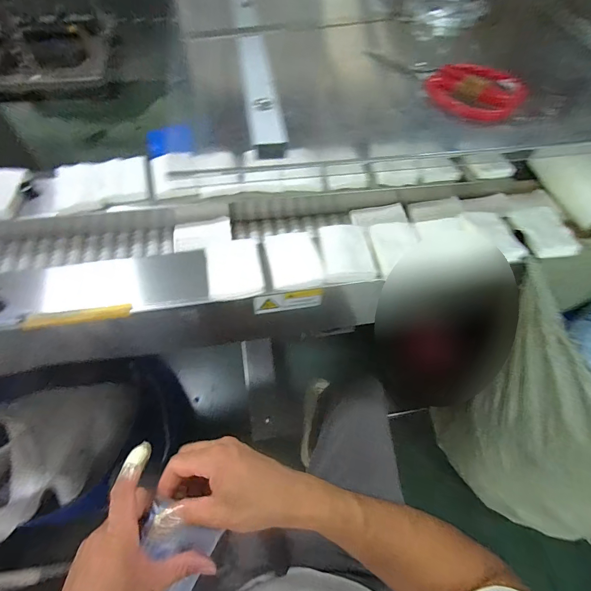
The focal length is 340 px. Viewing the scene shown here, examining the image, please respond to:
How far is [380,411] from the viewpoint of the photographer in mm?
661

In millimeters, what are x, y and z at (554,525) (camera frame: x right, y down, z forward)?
(676, 599, 876)

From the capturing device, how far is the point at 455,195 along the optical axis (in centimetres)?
67.4

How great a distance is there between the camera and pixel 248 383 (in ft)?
3.993

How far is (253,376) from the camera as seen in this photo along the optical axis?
123.7 centimetres

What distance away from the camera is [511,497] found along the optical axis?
90.4 cm

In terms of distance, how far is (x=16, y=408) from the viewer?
67.9 centimetres

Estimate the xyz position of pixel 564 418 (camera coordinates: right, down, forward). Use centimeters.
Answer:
(50.1, 23.0, 62.6)

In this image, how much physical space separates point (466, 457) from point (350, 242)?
79.5 centimetres

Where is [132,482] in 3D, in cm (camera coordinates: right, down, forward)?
(-15.9, 18.3, 32.9)

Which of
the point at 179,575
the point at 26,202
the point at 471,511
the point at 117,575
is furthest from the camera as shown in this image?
the point at 471,511

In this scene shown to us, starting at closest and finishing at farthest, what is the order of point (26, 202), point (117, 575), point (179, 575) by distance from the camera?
point (117, 575) < point (179, 575) < point (26, 202)

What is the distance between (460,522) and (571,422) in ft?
2.335

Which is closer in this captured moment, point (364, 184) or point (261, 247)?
point (261, 247)

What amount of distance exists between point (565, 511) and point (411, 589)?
2.509 feet

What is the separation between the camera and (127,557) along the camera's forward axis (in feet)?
0.975

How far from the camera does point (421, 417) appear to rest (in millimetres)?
1250

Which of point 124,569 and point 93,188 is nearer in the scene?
point 124,569

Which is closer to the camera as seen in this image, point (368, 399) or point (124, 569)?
point (124, 569)

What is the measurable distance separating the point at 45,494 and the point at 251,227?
71.7 centimetres

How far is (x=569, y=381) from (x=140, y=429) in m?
0.993

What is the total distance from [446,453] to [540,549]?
34.6 cm

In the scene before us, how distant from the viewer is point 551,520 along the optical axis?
873 millimetres
